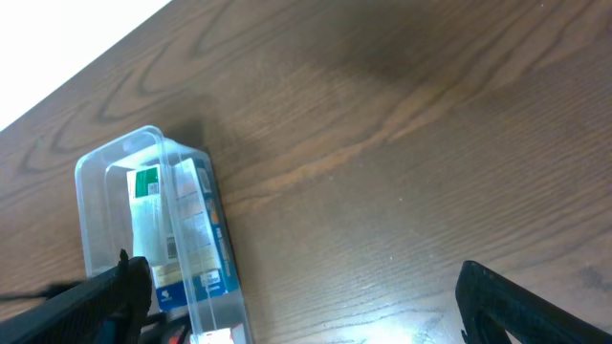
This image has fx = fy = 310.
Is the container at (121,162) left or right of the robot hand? left
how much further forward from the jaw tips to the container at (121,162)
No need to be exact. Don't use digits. twenty-eight centimetres
